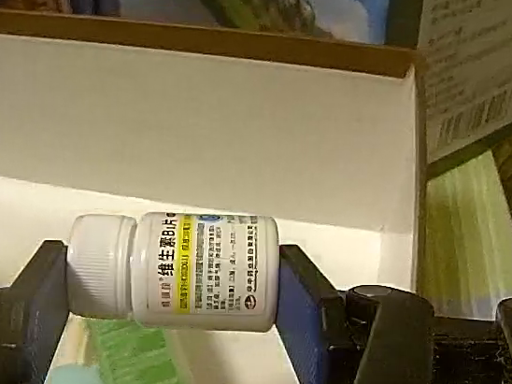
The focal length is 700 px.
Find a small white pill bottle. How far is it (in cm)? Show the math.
Pixel: (160, 270)
Opposite edges: (171, 326), (174, 213)
Size in pixels = sqrt((174 - 171)**2 + (326 - 213)**2) = 113 px
Physical size ~ 2.3 cm
Depth = focal length * physical size / size in pixels = 700 * 2.3 / 113 = 14.2 cm
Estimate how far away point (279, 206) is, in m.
0.335
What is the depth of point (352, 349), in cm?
9.5
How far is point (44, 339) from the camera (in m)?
0.107
